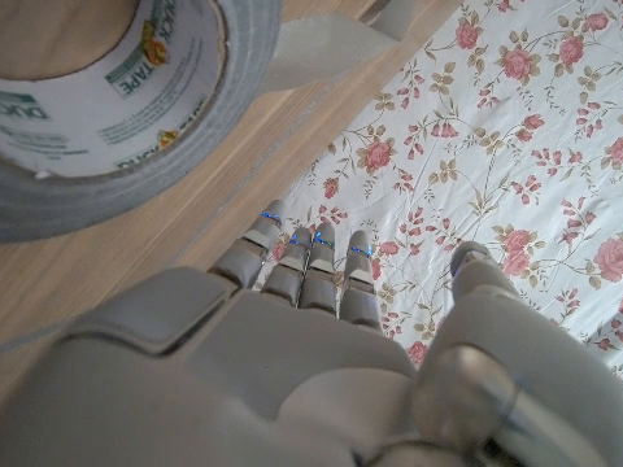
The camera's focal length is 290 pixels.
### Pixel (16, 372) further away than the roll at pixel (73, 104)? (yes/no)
yes

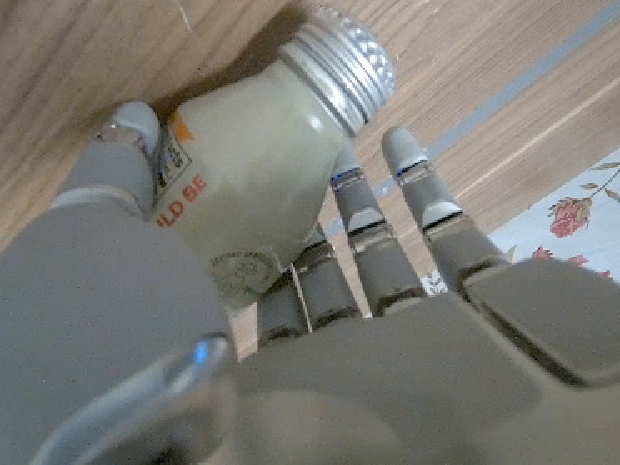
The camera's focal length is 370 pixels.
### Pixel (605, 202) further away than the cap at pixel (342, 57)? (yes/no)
yes

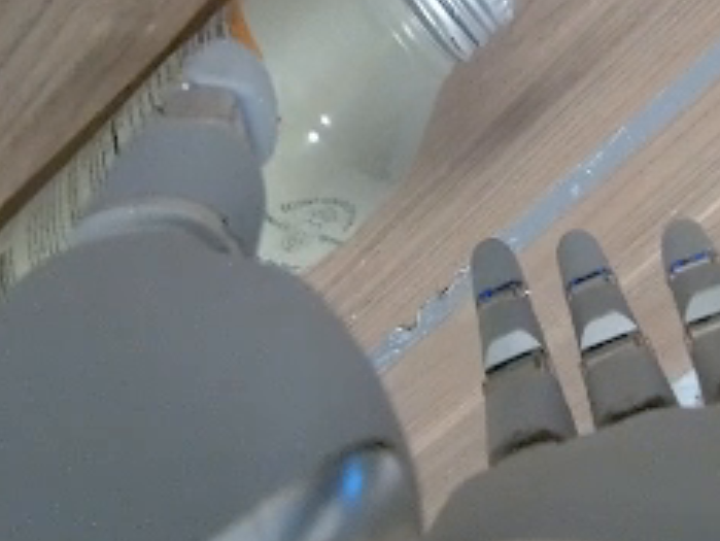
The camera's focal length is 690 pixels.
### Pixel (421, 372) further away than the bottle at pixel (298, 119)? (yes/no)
yes

